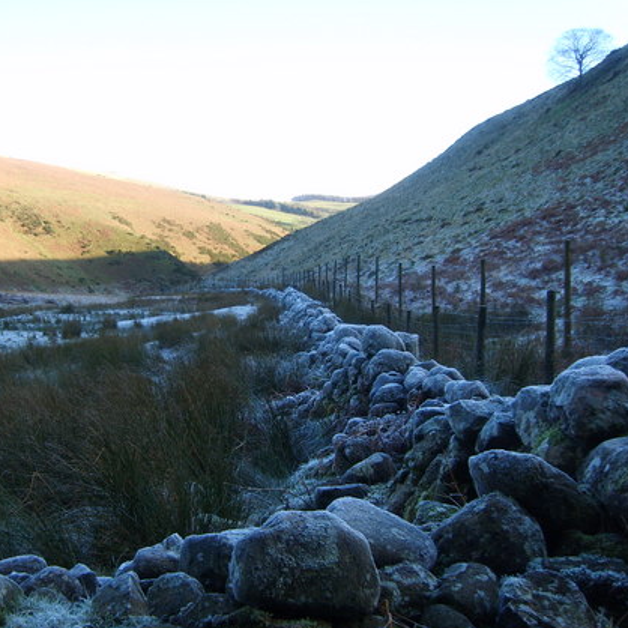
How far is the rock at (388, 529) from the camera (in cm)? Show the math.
Opposite edges: (326, 507), (433, 565)
Real size ≈ 35.8 cm
Apparent size = √((433 - 326)² + (565 - 507)²) = 122 px
Focal length ≈ 640 px
Depth = focal length · real size / apparent size = 640 · 35.8 / 122 = 187.8 cm
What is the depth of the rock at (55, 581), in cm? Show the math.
Opposite edges: (24, 582), (87, 594)
Real size ≈ 19.4 cm
Apparent size = √((87 - 24)² + (594 - 582)²) = 64 px
Depth = focal length · real size / apparent size = 640 · 19.4 / 64 = 194.0 cm
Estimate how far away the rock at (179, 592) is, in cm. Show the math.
Opposite edges: (150, 611), (200, 583)
Real size ≈ 16.3 cm
Apparent size = √((200 - 150)² + (611 - 583)²) = 57 px
Depth = focal length · real size / apparent size = 640 · 16.3 / 57 = 183.0 cm
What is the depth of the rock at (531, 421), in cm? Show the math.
Opposite edges: (530, 385), (533, 449)
Real size ≈ 24.9 cm
Apparent size = √((533 - 530)² + (449 - 385)²) = 64 px
Depth = focal length · real size / apparent size = 640 · 24.9 / 64 = 249.0 cm
